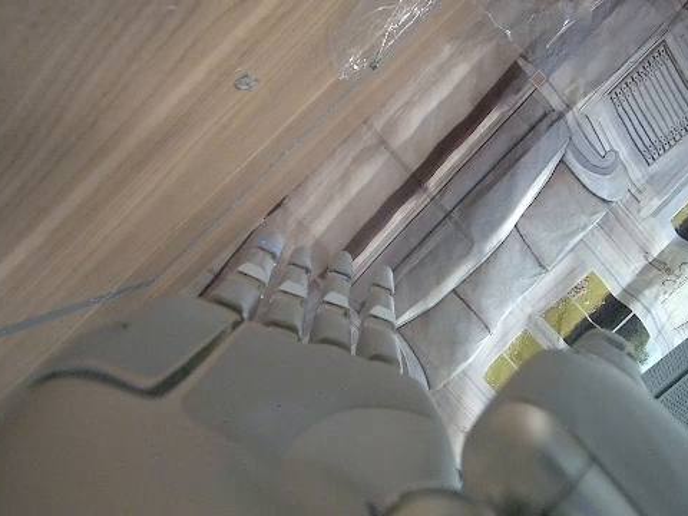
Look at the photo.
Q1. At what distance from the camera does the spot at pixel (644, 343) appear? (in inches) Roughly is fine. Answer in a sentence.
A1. The photo places the spot at pixel (644, 343) at a depth of 28 in.

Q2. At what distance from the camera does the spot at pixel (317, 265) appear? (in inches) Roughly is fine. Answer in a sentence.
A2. The photo places the spot at pixel (317, 265) at a depth of 28 in.

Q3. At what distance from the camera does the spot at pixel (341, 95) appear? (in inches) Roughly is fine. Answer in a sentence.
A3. The photo places the spot at pixel (341, 95) at a depth of 17 in.

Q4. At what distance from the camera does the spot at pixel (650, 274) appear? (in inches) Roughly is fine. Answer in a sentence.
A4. The photo places the spot at pixel (650, 274) at a depth of 27 in.

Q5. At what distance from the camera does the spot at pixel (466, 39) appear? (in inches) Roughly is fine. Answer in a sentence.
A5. The photo places the spot at pixel (466, 39) at a depth of 26 in.

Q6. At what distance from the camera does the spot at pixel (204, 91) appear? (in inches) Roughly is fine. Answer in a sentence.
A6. The photo places the spot at pixel (204, 91) at a depth of 8 in.

